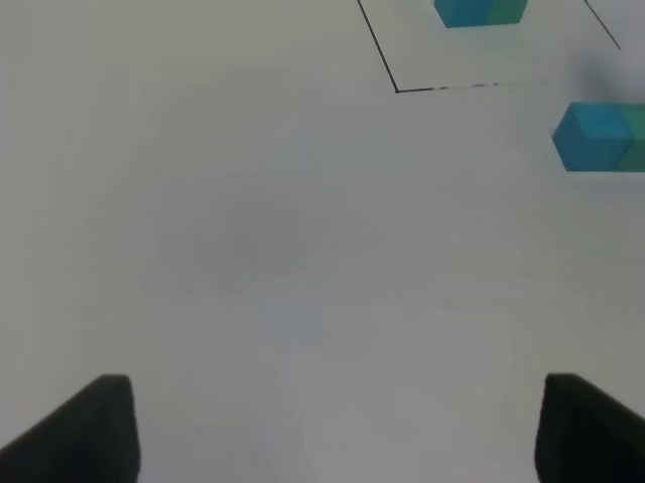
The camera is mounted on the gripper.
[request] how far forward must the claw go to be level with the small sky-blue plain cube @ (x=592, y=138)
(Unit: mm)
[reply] Roughly 369 mm
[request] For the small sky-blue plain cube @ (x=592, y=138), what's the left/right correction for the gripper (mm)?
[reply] Right by 204 mm
